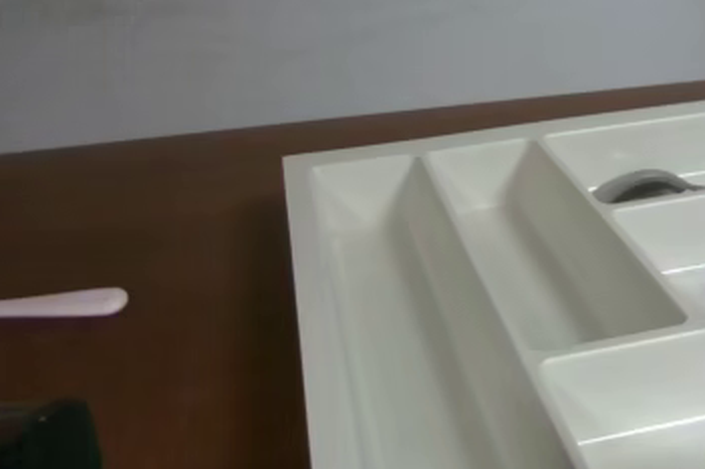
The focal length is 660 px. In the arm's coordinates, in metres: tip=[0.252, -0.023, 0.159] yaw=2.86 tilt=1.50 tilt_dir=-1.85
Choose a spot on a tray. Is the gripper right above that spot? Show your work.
Tray: at (540, 321)
Where the gripper would land: below the picture
Gap right in the picture ≈ 0.066 m
Gap up in the picture ≈ 0.215 m
Picture right, in the arm's axes = (cos(yaw), sin(yaw)) = (cos(2.86), sin(2.86)) = (-0.961, 0.278)
Picture up, in the arm's axes = (-sin(yaw), cos(yaw)) = (-0.278, -0.961)
Move = gap right · picture right + gap up · picture up = 0.066 · (-0.961, 0.278) + 0.215 · (-0.278, -0.961) = (-0.123, -0.188) m
New position = tip + move = (0.252, -0.023) + (-0.123, -0.188) = (0.129, -0.211) m
Length of the move = √((-0.123)² + (-0.188)²) = 0.225 m
Lined up (within 0.02 m)? 0.225 ≥ 0.02, so no
